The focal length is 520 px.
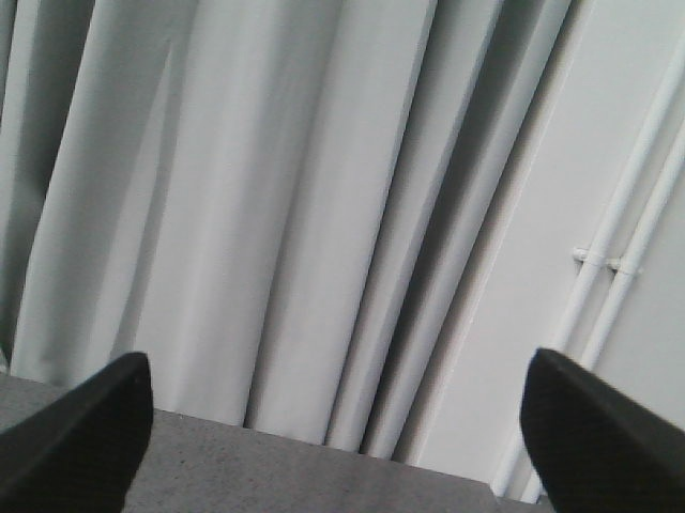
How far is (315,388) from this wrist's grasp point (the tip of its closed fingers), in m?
0.596

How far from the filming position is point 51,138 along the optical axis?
23.43 inches

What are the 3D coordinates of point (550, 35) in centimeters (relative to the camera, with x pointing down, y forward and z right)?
(-24.0, 60.6, 23.4)

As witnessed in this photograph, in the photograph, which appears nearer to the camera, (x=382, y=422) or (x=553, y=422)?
(x=553, y=422)

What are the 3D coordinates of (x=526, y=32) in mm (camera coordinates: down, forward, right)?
(-242, 601, 205)

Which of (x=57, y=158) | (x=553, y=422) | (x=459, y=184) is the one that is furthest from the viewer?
(x=459, y=184)

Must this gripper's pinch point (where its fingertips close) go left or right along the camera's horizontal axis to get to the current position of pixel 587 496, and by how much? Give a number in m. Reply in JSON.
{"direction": "right", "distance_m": 0.037}

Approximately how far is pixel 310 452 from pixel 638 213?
1.675 ft

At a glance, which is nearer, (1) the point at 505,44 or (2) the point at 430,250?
(1) the point at 505,44

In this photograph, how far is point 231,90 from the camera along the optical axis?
2.005 feet

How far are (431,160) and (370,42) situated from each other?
0.150m

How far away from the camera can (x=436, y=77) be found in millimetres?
601

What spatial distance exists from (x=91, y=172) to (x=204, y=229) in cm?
13.9

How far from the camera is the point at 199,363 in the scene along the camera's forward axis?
2.184 feet

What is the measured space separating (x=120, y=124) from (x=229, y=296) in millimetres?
235

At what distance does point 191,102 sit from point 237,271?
213 mm

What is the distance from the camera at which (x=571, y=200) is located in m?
0.647

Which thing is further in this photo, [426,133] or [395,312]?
[395,312]

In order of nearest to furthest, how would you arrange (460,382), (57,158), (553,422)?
(553,422)
(57,158)
(460,382)

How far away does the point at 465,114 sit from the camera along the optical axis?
0.614 m

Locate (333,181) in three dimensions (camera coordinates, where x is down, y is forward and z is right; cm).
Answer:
(-7.7, 62.7, -1.5)

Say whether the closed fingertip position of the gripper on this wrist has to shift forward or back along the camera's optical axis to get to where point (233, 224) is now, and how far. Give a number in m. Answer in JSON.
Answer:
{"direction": "forward", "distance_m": 0.506}

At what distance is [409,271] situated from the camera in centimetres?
66.3

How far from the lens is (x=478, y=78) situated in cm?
62.3

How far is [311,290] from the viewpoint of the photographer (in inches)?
26.26

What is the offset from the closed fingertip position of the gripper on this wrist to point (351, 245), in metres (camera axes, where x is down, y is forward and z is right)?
(-0.032, 0.520, 0.006)

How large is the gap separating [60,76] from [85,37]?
1.99 inches
